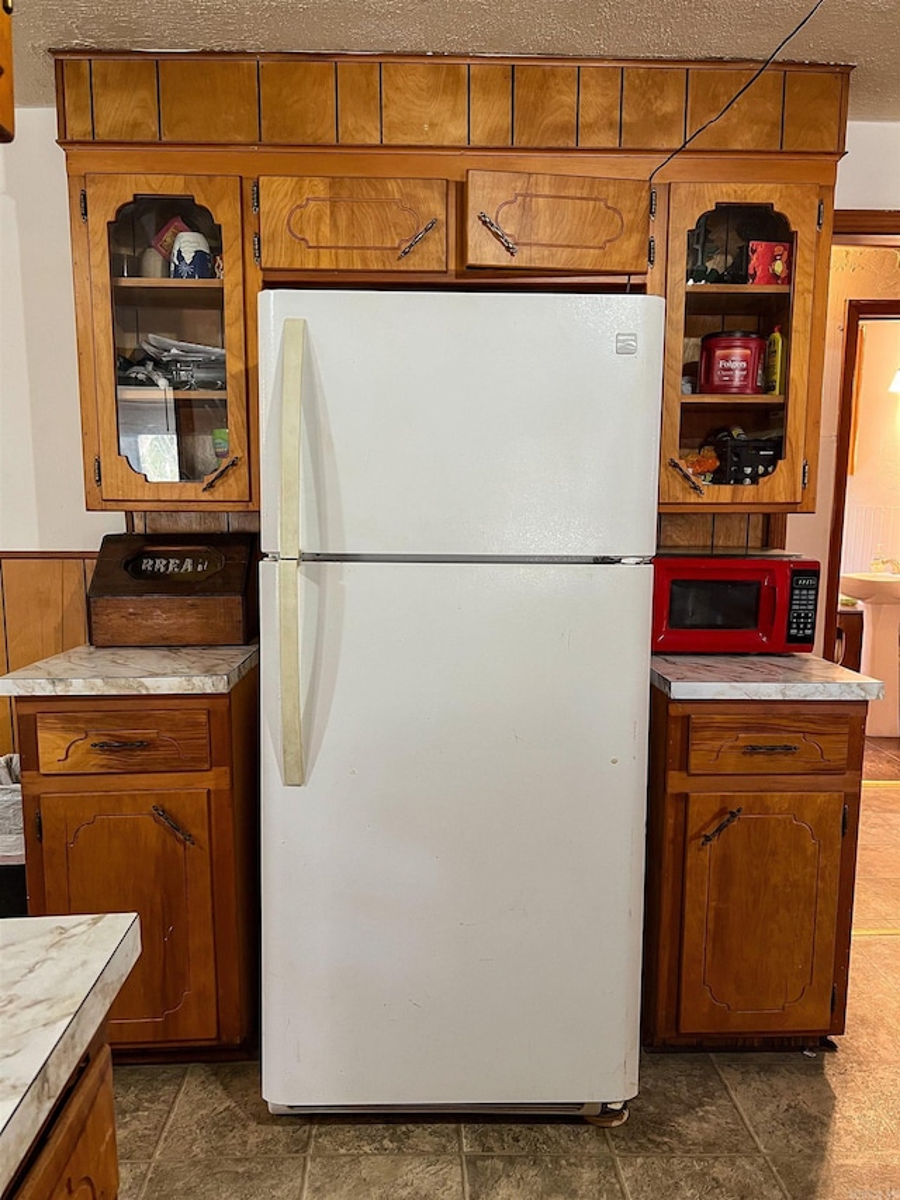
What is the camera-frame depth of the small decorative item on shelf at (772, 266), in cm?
212.1
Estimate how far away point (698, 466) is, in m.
2.172
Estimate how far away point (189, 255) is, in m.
2.076
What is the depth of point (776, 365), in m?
2.156
